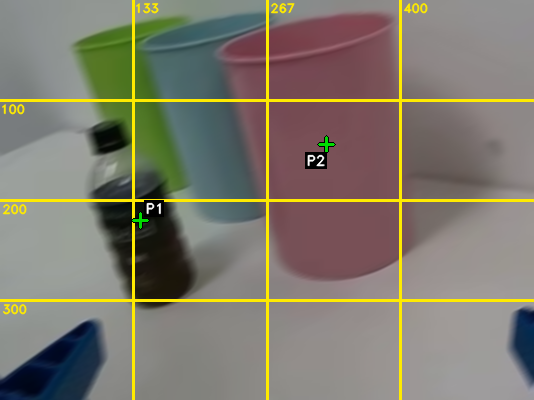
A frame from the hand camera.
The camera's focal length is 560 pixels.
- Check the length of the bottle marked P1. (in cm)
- 18.6 cm
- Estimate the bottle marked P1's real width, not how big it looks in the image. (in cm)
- 6.6 cm
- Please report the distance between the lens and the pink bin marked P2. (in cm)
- 47.7 cm
